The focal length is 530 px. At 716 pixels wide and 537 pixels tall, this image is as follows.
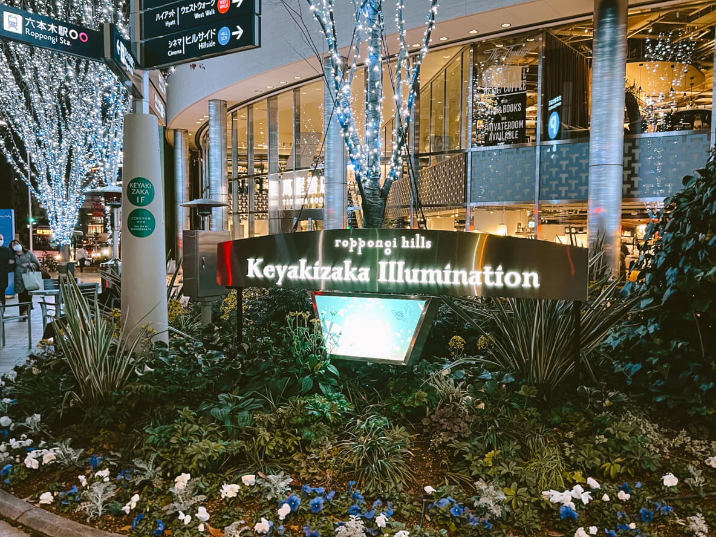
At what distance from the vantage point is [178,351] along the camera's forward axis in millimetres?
5310

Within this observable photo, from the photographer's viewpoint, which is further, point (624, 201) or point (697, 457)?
point (624, 201)

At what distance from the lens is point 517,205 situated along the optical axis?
11773 millimetres

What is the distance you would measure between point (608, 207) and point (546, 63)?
3672 millimetres

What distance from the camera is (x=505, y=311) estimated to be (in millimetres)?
4526

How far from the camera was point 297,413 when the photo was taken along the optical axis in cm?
383

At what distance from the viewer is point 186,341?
561 centimetres

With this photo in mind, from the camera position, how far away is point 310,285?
15.3 feet

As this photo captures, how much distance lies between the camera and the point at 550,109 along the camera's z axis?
11.2 meters

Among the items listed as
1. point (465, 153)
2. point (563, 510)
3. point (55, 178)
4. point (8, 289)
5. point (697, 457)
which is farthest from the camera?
point (55, 178)

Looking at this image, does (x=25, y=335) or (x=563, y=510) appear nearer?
(x=563, y=510)

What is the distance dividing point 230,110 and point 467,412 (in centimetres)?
1872

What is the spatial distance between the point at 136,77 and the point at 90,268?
2658cm

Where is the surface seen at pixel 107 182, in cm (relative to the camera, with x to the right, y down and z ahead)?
(-1126, -388, 2393)

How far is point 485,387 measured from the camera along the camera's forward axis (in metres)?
4.02

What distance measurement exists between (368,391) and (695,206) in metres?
3.03

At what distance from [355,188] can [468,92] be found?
13.4ft

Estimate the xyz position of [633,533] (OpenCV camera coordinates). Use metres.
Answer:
(1.50, 1.44, 2.84)

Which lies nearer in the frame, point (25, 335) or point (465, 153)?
point (25, 335)

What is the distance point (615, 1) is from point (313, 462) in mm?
9971

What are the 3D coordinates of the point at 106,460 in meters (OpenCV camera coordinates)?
(-1.75, 1.34, 3.69)

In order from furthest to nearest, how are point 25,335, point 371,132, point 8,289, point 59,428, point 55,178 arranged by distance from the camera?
point 55,178
point 8,289
point 25,335
point 371,132
point 59,428

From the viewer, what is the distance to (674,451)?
12.5 feet
